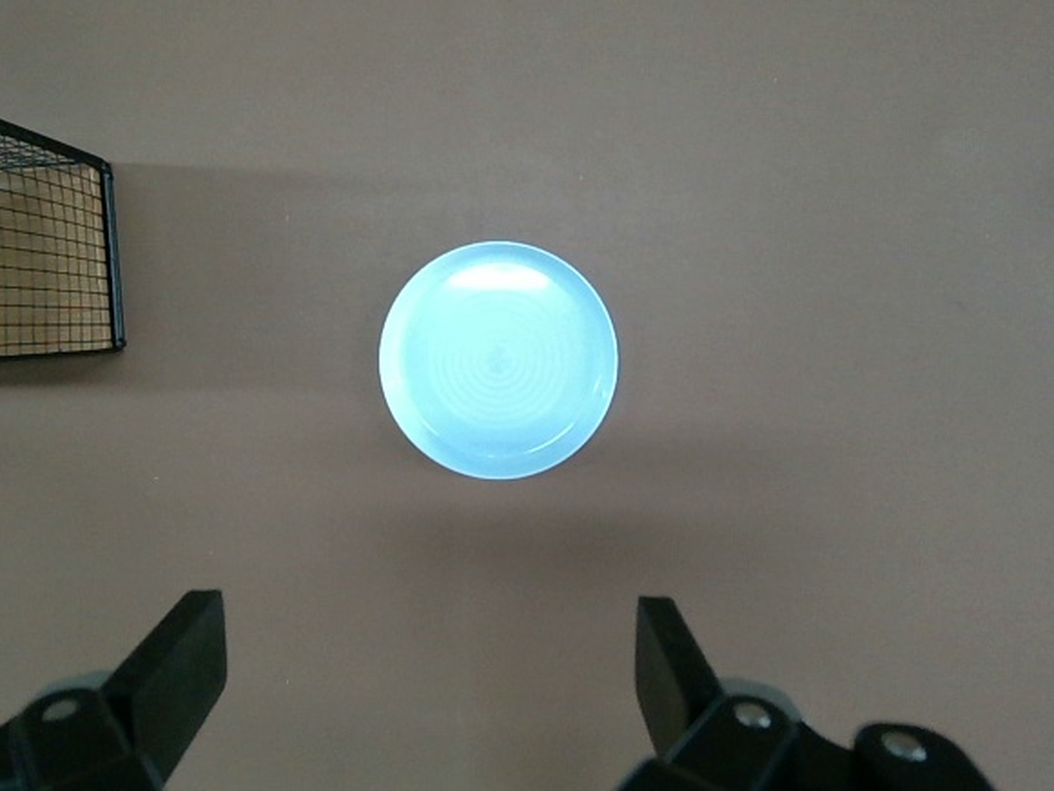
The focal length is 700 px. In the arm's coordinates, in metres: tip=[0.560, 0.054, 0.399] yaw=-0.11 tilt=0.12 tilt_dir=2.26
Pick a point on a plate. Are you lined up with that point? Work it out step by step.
Plate: pixel (497, 351)
Spot straight below the gripper: (506, 415)
Offset right in the image ≈ -0.006 m
Offset up in the image ≈ 0.051 m
Image right, in the arm's axes = (cos(yaw), sin(yaw)) = (cos(-0.11), sin(-0.11)) = (0.994, -0.110)
Image up, in the arm's axes = (-sin(yaw), cos(yaw)) = (0.110, 0.994)
Move = offset right * image right + offset up * image up = -0.006 * (0.994, -0.110) + 0.051 * (0.110, 0.994) = (0.000, 0.051) m
Target = tip + move = (0.560, 0.054) + (0.000, 0.051) = (0.560, 0.105) m
Distance to move = sqrt(0.000^2 + 0.051^2) = 0.051 m
Lined up (within 0.02 m)? 0.051 >= 0.02, so no
